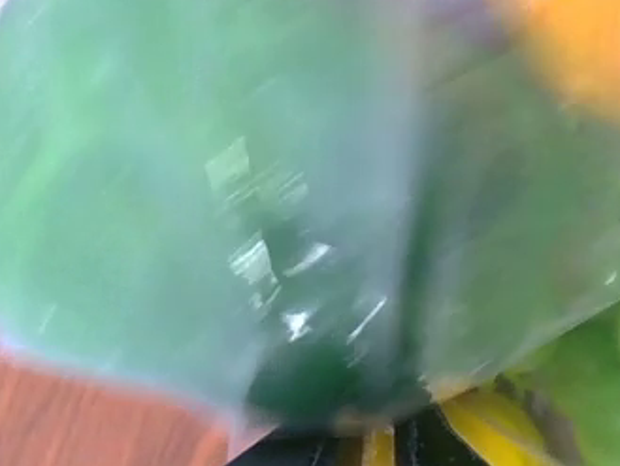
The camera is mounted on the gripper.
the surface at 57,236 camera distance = 132 mm.
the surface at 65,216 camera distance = 132 mm.
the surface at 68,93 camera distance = 130 mm.
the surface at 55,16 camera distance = 131 mm.
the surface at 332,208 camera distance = 115 mm.
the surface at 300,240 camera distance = 116 mm.
